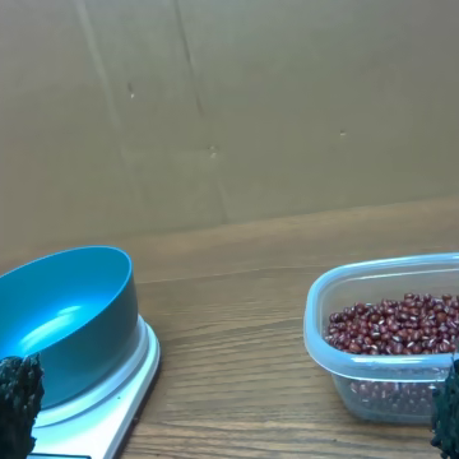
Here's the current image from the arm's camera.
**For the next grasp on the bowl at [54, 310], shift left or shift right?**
Left

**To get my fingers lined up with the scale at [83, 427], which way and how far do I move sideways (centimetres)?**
Left by 12.3 centimetres

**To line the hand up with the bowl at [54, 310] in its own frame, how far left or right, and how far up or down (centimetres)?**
Left by 19.6 centimetres, down by 17.8 centimetres

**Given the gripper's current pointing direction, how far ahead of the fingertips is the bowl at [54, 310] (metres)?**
Around 0.272 metres

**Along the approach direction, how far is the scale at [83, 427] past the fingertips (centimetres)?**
Around 14.7 centimetres

